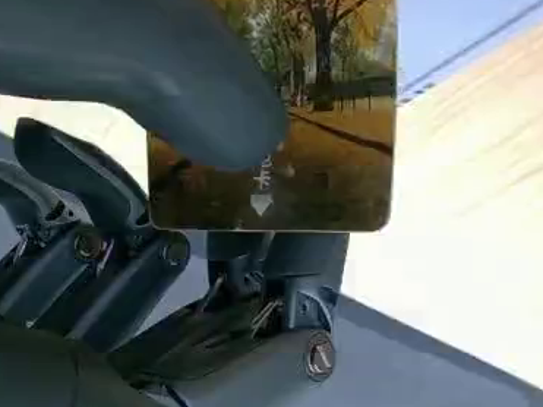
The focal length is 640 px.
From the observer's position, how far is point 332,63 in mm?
115

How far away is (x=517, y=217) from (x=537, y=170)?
1.10 inches

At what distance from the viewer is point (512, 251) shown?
269mm

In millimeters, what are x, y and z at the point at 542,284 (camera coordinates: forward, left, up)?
(286, -123, -37)

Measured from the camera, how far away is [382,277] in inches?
11.52

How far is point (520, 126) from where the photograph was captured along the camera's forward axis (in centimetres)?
21.4

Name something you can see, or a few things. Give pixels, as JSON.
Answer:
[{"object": "card", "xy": [299, 37]}]

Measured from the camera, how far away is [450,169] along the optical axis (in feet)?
0.77

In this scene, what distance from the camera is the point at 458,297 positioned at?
0.30m

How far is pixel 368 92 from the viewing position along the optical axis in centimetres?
11.6

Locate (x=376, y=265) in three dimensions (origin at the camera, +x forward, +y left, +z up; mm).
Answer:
(286, -48, -28)

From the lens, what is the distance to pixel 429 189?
0.24 metres
